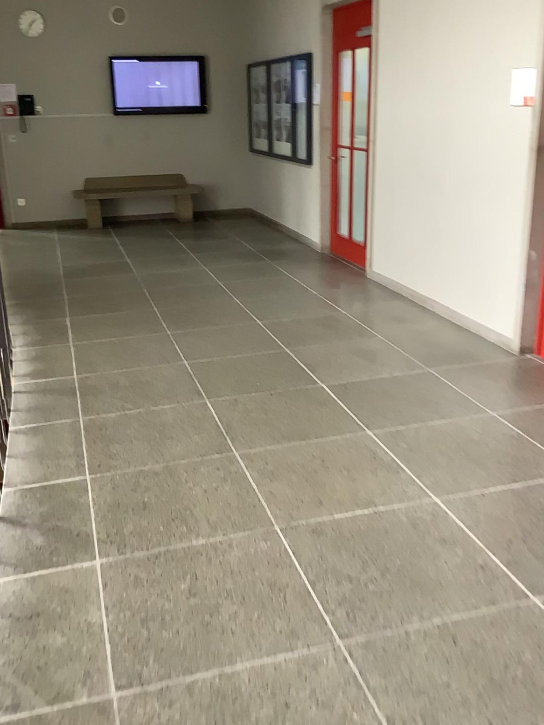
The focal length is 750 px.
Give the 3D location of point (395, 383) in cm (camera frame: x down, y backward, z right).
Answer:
(12, -433, 72)

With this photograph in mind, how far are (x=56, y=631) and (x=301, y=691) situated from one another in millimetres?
812

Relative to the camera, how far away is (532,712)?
6.76 feet

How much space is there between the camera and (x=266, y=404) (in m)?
4.11

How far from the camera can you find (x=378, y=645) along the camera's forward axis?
7.61 feet

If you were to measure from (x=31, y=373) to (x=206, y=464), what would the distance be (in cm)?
174

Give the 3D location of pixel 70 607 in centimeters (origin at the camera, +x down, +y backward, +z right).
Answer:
(82, -251, -67)

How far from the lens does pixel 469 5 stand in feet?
15.2

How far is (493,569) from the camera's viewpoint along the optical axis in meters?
2.67

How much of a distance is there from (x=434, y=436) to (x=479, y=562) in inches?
41.1

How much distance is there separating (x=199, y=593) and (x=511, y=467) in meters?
1.57

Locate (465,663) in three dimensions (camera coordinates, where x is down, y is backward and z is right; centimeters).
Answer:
(89, -224, 57)

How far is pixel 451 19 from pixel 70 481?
3770 mm

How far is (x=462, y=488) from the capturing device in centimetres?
320

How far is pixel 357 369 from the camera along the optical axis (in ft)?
14.9

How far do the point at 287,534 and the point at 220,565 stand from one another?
315 mm

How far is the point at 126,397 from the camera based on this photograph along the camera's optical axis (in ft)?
14.0

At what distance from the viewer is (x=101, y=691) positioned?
2166mm
